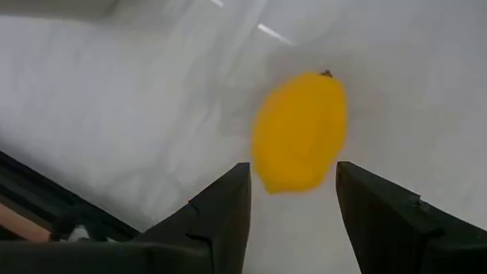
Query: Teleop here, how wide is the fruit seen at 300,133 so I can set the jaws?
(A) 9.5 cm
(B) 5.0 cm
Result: B
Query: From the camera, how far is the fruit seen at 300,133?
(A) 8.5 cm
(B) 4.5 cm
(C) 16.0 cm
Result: C
